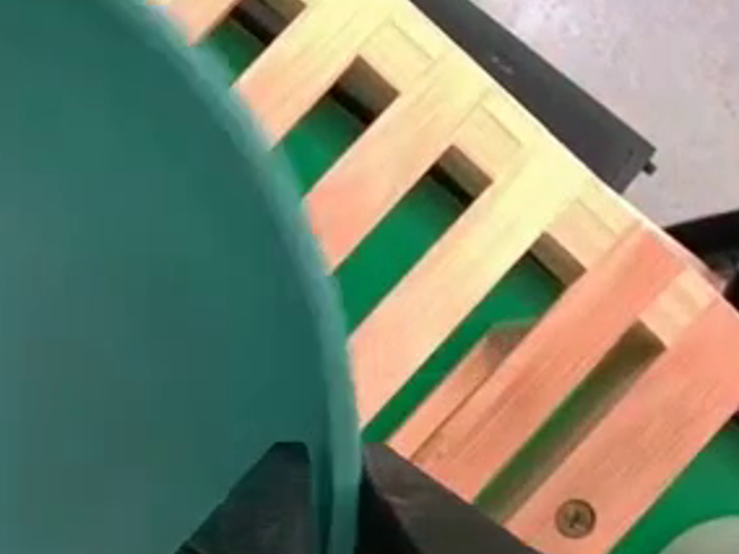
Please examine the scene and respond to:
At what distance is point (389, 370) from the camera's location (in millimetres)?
185

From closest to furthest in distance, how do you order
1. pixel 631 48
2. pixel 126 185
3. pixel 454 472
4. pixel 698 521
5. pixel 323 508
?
pixel 323 508 < pixel 126 185 < pixel 454 472 < pixel 698 521 < pixel 631 48

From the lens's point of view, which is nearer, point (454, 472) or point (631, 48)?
point (454, 472)

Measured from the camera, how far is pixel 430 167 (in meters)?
0.202

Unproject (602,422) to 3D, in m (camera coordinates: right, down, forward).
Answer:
(0.050, 0.032, 0.189)

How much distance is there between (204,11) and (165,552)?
121 mm

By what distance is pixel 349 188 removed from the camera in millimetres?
188

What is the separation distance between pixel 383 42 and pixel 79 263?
0.100m

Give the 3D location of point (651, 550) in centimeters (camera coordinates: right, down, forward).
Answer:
(11.1, 10.8, 34.2)

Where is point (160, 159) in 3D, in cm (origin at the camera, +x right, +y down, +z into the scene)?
(-2.9, -1.6, 11.6)

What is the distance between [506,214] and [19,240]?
4.23 inches

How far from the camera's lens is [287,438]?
113 millimetres

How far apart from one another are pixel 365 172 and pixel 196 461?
0.282 ft

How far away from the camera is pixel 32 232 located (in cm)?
12.5

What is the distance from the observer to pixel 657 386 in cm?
19.2

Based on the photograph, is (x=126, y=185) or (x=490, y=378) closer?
(x=126, y=185)

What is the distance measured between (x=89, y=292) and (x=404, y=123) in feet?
0.298

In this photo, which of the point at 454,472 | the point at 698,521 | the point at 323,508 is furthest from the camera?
the point at 698,521

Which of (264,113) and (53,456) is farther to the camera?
(264,113)

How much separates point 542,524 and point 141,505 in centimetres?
9.4

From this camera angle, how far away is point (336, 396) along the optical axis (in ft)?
0.310

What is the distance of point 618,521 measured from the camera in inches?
7.39

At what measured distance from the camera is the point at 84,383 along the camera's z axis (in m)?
0.129
